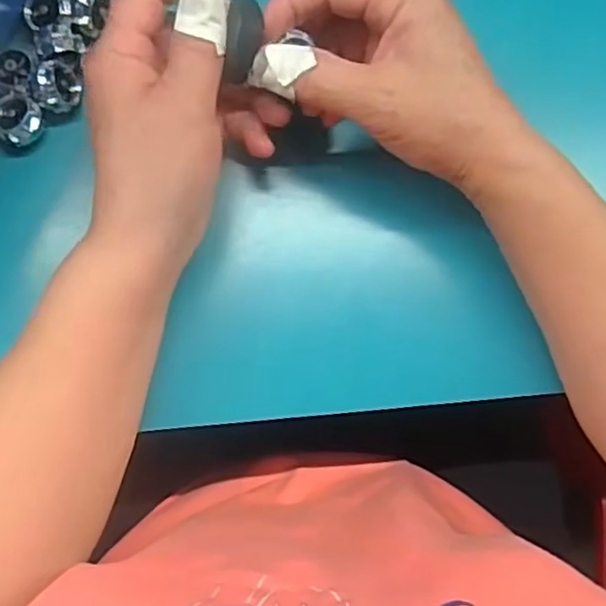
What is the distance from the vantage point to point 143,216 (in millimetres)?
280

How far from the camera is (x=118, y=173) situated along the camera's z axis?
0.926 feet

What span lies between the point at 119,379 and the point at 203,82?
5.22 inches

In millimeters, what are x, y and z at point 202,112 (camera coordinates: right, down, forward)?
(-42, -79, 289)

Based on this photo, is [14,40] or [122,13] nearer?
[122,13]

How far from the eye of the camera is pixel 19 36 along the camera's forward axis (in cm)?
35.9

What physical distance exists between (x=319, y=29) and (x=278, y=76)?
5.6 centimetres

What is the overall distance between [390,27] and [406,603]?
23.4 centimetres

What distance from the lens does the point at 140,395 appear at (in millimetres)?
317

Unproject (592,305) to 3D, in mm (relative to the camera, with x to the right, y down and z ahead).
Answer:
(127, 1, 299)

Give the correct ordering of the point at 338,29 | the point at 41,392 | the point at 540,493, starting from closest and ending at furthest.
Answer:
the point at 41,392 < the point at 338,29 < the point at 540,493

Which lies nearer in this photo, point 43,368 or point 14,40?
point 43,368

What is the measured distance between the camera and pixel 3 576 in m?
0.271

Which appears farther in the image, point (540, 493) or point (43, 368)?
point (540, 493)

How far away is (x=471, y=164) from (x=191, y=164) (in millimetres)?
122

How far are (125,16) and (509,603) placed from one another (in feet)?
0.911

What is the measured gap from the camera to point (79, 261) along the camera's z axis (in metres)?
0.288

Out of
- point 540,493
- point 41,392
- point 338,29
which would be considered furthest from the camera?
point 540,493

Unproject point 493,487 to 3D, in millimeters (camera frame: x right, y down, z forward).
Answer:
(151, 147, 535)

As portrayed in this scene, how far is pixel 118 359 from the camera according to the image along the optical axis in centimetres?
29.5

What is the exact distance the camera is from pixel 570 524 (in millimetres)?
502

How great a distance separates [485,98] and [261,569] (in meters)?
0.222

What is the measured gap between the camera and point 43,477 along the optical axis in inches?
11.04
